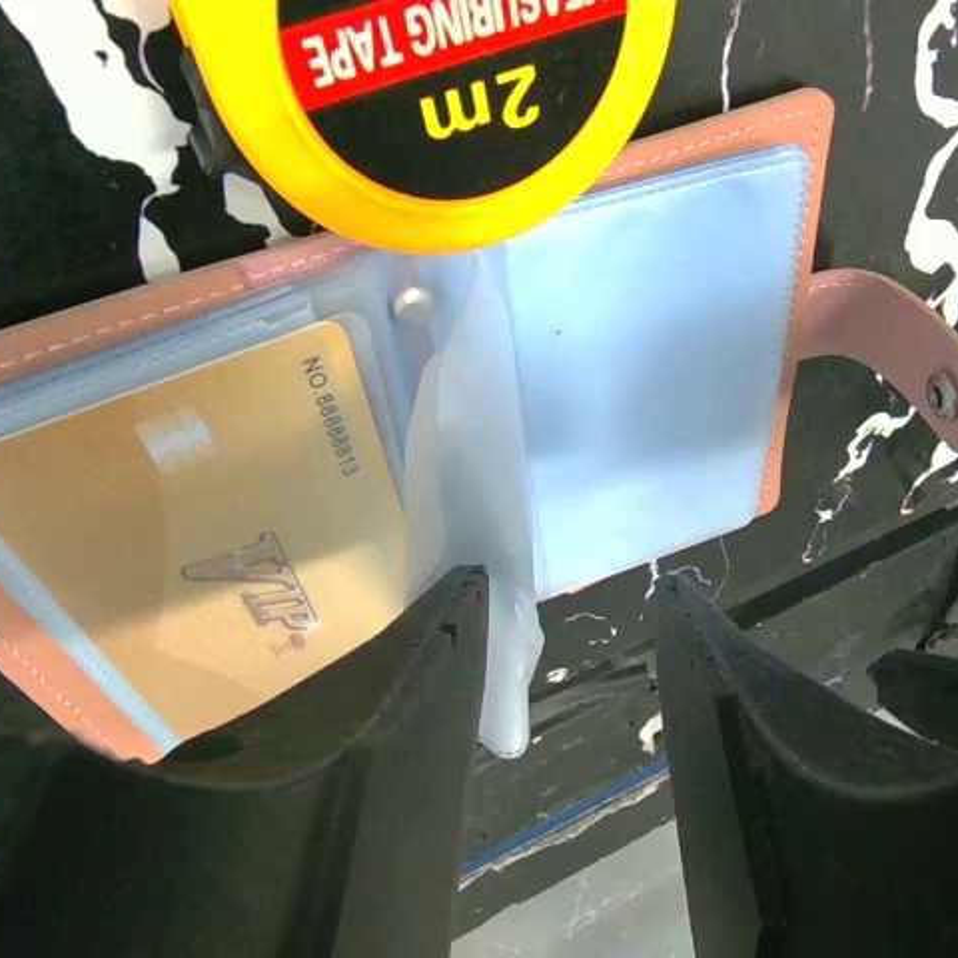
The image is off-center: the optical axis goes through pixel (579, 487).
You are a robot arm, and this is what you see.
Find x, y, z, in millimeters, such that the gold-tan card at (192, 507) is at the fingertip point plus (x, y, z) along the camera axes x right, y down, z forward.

(-57, -15, -17)

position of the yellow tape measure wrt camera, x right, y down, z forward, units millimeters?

(-17, -42, 98)

